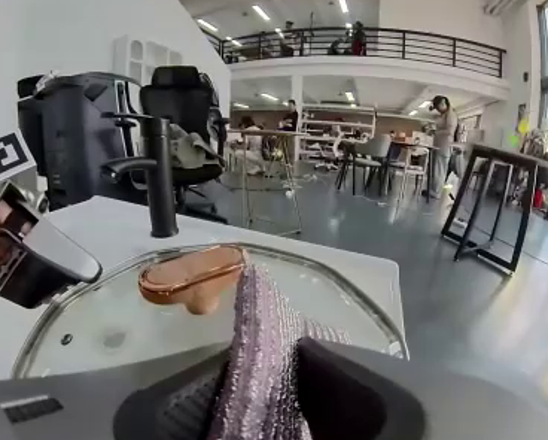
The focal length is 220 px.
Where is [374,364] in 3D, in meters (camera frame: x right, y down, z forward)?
(0.033, 0.048, 0.063)

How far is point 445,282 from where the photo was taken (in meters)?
1.019

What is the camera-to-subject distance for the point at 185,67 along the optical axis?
139.9 centimetres

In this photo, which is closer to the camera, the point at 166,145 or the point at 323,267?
the point at 323,267

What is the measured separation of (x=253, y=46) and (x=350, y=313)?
697.1 centimetres

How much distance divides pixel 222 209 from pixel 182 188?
57.6 centimetres

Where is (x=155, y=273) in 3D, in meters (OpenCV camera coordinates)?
(-0.073, 0.033, 0.127)

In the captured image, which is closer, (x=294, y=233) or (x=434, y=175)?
(x=294, y=233)

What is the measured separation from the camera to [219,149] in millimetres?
1408

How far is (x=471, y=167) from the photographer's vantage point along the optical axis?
4.338ft

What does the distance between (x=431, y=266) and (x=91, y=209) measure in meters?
1.584

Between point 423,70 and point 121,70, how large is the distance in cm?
591.9

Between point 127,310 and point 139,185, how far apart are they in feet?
4.893

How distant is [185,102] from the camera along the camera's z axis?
145.9 centimetres

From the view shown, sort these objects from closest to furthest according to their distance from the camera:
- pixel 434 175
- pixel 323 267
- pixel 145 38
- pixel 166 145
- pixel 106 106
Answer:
1. pixel 323 267
2. pixel 166 145
3. pixel 106 106
4. pixel 145 38
5. pixel 434 175

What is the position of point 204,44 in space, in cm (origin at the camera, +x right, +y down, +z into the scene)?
(-119.6, -302.8, 321.5)

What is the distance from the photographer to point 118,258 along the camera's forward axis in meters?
0.276

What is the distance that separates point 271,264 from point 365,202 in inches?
94.28

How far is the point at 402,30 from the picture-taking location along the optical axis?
4026 millimetres

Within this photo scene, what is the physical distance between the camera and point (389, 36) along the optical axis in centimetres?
420.3

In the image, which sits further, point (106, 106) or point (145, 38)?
point (145, 38)

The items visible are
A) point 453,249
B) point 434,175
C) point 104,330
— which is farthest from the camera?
point 434,175

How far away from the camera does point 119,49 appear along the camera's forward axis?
77.03 inches
